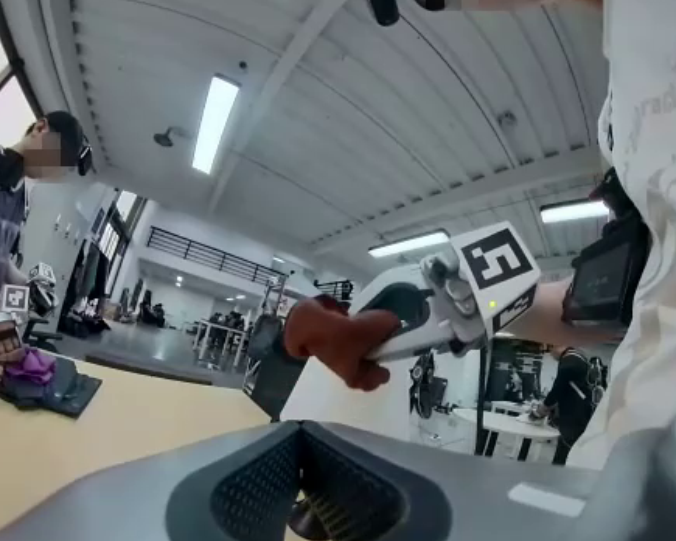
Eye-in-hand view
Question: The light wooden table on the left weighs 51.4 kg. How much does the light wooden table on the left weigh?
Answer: 51.4 kg

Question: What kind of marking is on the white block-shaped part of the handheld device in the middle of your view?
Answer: a black-and-white square fiducial marker

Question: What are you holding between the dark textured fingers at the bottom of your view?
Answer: Nothing can be seen held between the fingers, which look closed together at the tips.

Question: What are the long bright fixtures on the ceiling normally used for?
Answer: lighting the room

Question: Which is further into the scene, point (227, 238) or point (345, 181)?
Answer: I'd go with point (227, 238).

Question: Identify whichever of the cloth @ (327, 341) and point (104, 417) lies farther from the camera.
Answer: The more distant is point (104, 417).

